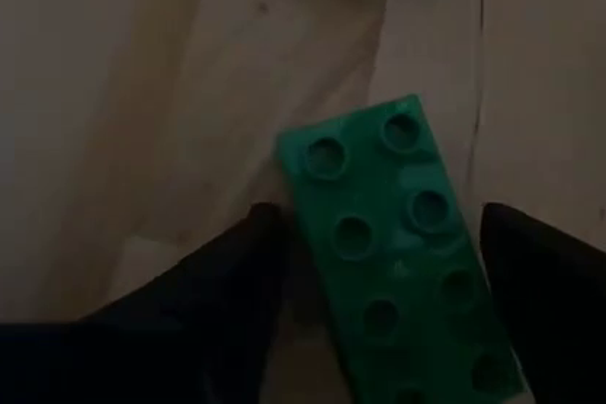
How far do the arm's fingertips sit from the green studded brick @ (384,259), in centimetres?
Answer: 1.4
